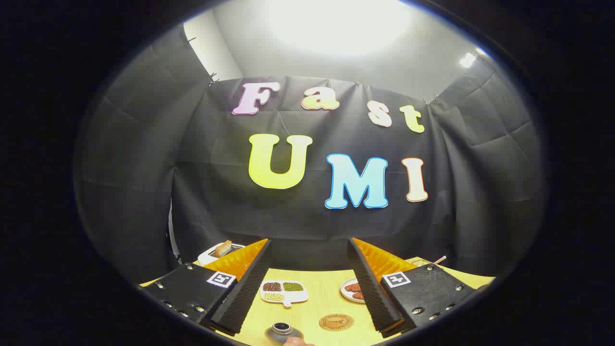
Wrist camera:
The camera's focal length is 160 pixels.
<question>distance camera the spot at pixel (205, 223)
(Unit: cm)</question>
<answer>64.1 centimeters.</answer>
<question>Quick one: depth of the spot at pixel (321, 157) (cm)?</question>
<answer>Somewhere near 75.6 centimeters.</answer>
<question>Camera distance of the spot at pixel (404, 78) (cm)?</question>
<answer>Depth: 120.5 centimeters.</answer>
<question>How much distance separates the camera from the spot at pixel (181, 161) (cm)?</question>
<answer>Somewhere near 67.6 centimeters.</answer>
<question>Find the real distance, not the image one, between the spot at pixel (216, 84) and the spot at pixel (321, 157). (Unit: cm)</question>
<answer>They're about 107.9 centimeters apart.</answer>
